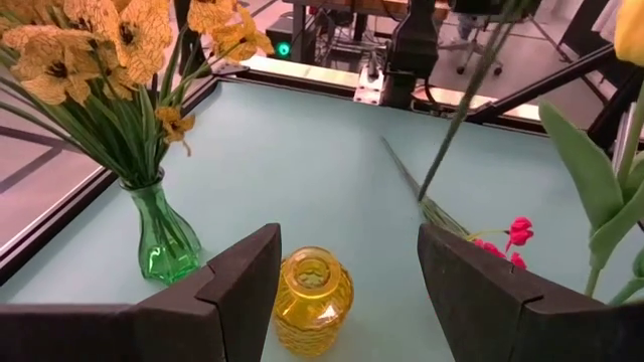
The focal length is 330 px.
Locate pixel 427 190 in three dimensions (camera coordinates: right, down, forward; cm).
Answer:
(15.1, 1.0, 47.9)

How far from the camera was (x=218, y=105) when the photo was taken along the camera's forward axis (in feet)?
1.998

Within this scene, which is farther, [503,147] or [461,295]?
[503,147]

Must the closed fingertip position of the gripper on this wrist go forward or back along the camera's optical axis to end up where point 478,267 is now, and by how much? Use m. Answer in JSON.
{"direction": "back", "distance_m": 0.036}

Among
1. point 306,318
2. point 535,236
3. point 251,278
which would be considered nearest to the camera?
point 251,278

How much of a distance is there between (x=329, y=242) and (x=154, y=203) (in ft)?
0.651

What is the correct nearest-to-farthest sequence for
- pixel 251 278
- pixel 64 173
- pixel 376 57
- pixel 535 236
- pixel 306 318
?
pixel 251 278
pixel 306 318
pixel 535 236
pixel 376 57
pixel 64 173

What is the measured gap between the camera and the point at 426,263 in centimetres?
9.9

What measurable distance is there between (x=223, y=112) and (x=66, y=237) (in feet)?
1.035

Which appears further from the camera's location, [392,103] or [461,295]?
[392,103]

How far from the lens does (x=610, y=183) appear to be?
16.4cm

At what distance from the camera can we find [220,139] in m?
0.534

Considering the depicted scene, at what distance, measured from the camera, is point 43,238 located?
0.358 metres

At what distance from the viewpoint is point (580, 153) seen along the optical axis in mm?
163

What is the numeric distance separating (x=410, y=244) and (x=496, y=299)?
34.8 cm

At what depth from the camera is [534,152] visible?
0.573 meters

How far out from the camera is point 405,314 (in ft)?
1.102

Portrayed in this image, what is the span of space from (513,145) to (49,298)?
693mm

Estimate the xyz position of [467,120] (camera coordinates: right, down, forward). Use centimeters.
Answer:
(27.5, -12.2, 62.4)

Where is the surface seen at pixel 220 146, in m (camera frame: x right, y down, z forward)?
(-0.166, -0.060, 0.521)

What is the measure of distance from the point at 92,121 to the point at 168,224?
13.4 cm

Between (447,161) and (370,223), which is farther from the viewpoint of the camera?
(447,161)

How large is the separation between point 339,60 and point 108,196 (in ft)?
6.613

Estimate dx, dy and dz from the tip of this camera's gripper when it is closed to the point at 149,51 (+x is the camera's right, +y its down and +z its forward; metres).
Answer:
(-0.083, -0.074, 0.024)

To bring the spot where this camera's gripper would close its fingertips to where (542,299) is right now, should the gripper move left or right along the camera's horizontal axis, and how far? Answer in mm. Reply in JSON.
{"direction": "right", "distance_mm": 31}

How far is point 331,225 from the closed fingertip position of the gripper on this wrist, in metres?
0.310

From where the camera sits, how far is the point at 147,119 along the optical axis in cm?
20.7
